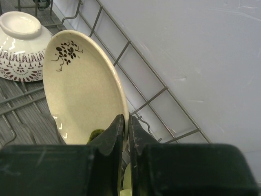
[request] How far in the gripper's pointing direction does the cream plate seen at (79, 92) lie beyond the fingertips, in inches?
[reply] Close to 2.0 in.
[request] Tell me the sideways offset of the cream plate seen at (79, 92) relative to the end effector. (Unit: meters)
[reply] Maybe 0.057 m left.
